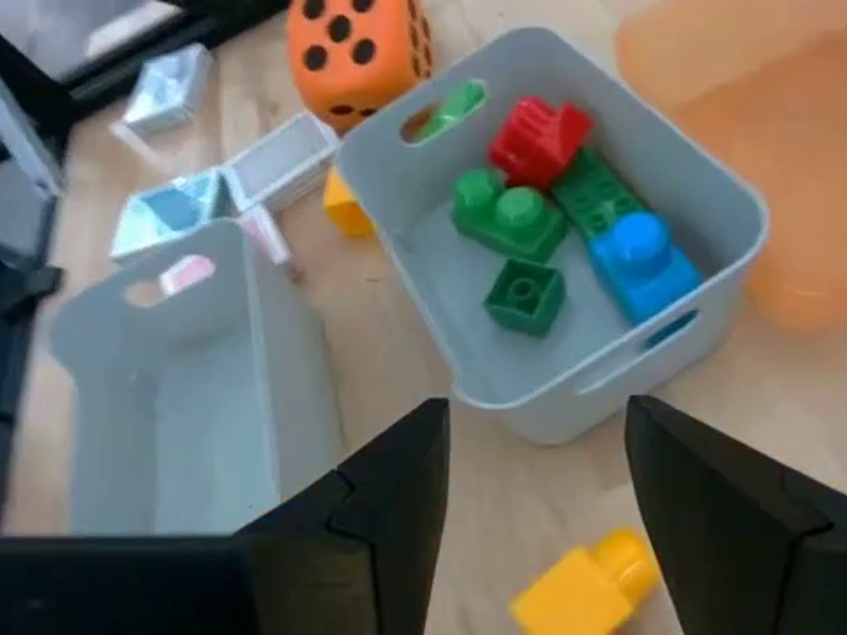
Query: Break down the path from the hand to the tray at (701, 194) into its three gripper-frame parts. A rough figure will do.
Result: Right: 84 mm / up: 21 mm / forward: 153 mm
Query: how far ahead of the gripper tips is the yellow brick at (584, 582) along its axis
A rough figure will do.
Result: 71 mm
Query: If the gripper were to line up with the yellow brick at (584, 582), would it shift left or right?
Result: Right
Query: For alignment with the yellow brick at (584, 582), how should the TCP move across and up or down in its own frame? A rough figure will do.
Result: Right: 29 mm / down: 113 mm
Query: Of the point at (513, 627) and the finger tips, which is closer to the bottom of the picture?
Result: The point at (513, 627)
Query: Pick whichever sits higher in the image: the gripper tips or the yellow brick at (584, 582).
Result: The gripper tips
